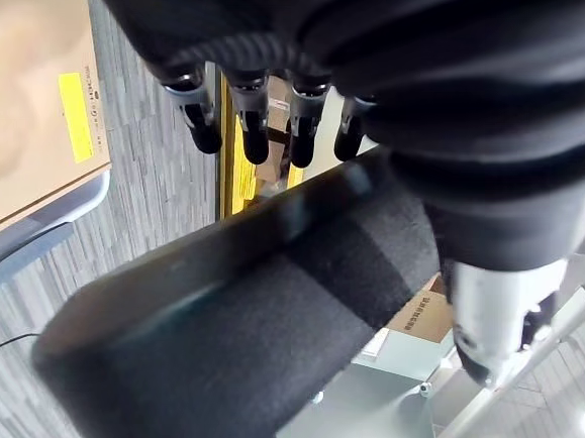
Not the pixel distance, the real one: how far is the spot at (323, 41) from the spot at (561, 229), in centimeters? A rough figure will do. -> 6 cm.
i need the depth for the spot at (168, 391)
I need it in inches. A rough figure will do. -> 3 in.
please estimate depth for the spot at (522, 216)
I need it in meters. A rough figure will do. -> 0.06 m.
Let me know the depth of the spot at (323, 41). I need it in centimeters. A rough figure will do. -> 6 cm.
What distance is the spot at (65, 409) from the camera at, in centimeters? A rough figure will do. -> 8 cm.
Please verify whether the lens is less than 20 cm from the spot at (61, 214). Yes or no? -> No.
